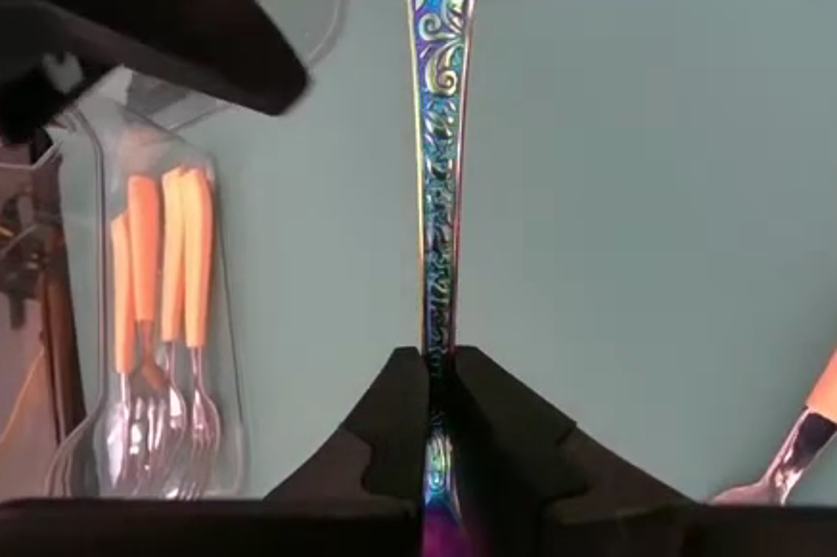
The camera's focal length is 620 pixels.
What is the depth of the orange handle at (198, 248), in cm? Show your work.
Actual size ≈ 10.7 cm
Opposite edges: (198, 171), (198, 345)
Apparent size = 345 − 171 = 174 px
Depth = focal length × actual size / apparent size = 620 × 10.7 / 174 = 38.1 cm
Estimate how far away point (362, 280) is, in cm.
30.0
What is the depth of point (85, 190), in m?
0.51
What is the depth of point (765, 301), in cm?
19.2
